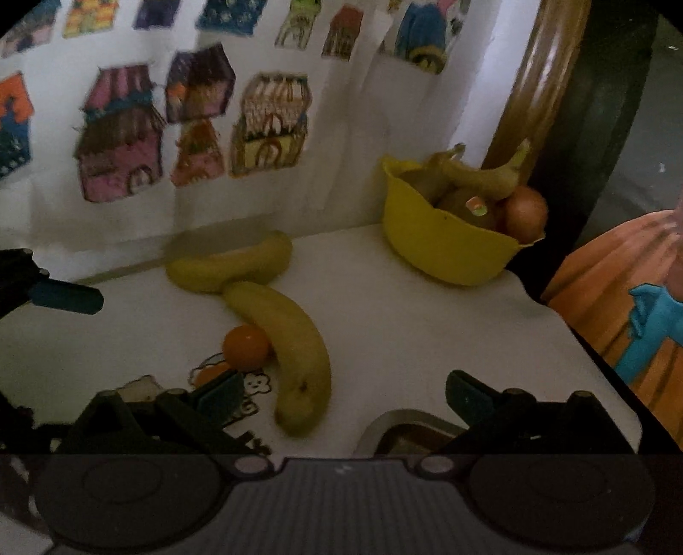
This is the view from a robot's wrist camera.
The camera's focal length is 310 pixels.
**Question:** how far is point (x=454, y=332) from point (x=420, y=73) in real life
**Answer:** ~325 mm

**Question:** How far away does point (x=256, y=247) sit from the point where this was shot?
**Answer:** ~291 mm

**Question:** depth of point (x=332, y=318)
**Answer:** ~283 mm

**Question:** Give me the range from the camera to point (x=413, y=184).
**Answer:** ~323 mm

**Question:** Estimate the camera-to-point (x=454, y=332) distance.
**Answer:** ~313 mm

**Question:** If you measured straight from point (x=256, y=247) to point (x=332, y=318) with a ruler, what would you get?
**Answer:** ~99 mm

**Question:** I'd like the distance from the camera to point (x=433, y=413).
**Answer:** ~231 mm

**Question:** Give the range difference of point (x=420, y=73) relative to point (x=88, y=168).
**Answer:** ~152 mm

